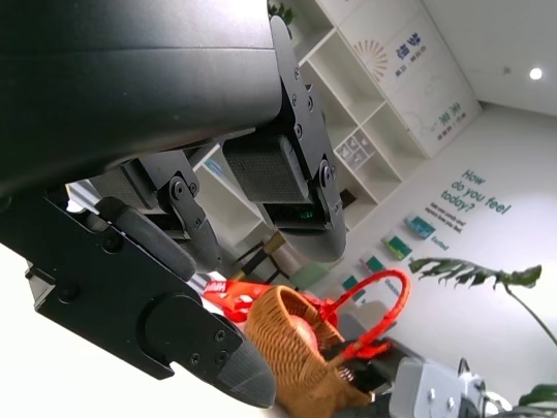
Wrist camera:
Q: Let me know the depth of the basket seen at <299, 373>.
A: Its depth is about 0.46 m.
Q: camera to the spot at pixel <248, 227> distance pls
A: I'd estimate 4.20 m.
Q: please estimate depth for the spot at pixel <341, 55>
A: Depth: 3.73 m.
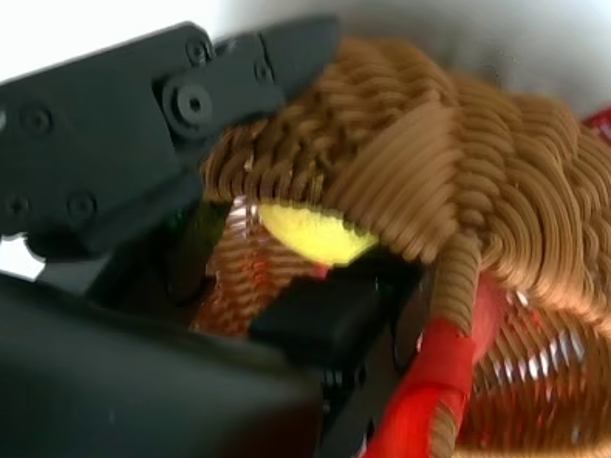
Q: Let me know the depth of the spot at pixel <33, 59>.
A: Its depth is about 0.27 m.
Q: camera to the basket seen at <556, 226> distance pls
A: I'd estimate 0.14 m.
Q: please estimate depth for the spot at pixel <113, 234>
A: Depth: 0.08 m.
